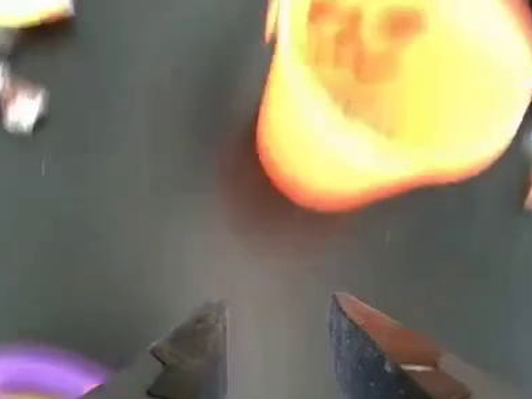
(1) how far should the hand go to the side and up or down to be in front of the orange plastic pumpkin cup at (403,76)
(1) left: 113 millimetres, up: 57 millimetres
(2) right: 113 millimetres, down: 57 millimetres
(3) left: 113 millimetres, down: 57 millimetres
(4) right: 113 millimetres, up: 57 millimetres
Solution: 4
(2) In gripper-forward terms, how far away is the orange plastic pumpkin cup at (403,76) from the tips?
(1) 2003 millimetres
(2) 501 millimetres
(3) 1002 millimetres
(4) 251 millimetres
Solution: 4
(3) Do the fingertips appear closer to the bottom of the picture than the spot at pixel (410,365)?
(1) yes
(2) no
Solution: 2
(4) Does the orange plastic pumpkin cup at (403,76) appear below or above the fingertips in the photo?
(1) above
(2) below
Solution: 1
